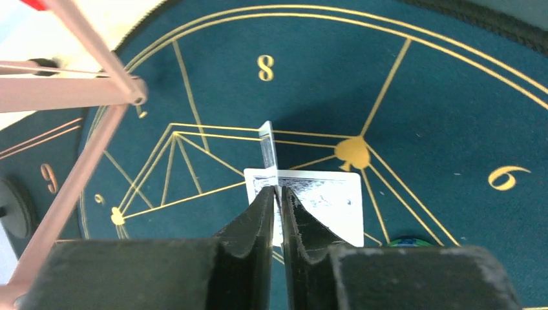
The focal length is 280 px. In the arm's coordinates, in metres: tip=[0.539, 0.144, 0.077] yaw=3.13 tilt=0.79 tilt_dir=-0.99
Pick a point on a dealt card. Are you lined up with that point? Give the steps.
Dealt card: pixel (327, 190)
Where the gripper would land if lowered straight down: (313, 185)
Gap right in the picture: about 0.010 m
Gap up in the picture: about -0.003 m
Picture right, in the arm's axes = (cos(yaw), sin(yaw)) = (cos(3.13), sin(3.13)) = (-1.000, 0.012)
Picture up, in the arm's axes = (-sin(yaw), cos(yaw)) = (-0.012, -1.000)
Move = gap right * picture right + gap up * picture up = 0.010 * (-1.000, 0.012) + (-0.003) * (-0.012, -1.000) = (-0.010, 0.003) m
Goal = tip + move = (0.539, 0.144) + (-0.010, 0.003) = (0.529, 0.147) m
Length of the move = sqrt((-0.010)^2 + 0.003^2) = 0.010 m
Lined up (within 0.02 m)? 0.010 < 0.02, so yes
